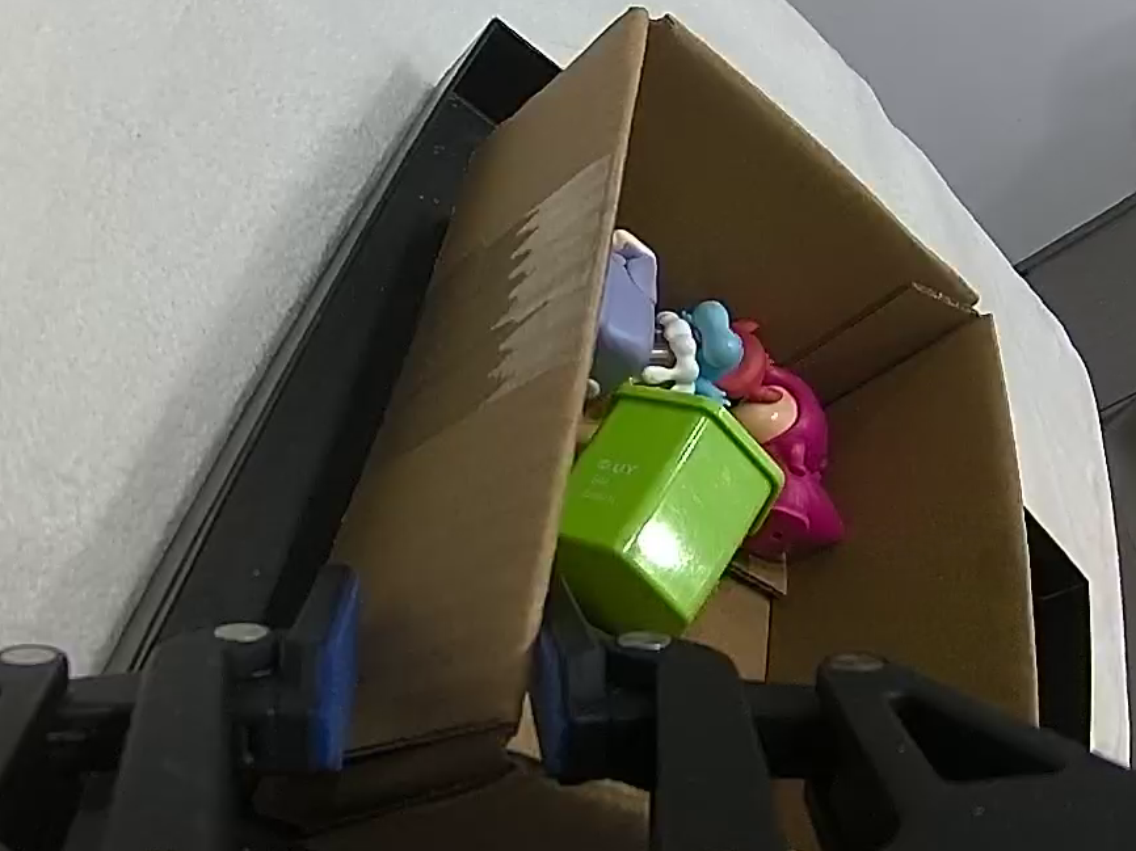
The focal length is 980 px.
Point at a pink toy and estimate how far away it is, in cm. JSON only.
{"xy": [771, 403], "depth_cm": 28.1}
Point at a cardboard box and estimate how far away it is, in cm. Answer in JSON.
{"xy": [509, 285], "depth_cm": 19.9}
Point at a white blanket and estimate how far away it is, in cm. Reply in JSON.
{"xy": [43, 30], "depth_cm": 24.6}
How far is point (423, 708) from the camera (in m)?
0.133
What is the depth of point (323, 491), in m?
0.229
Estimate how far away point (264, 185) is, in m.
0.270
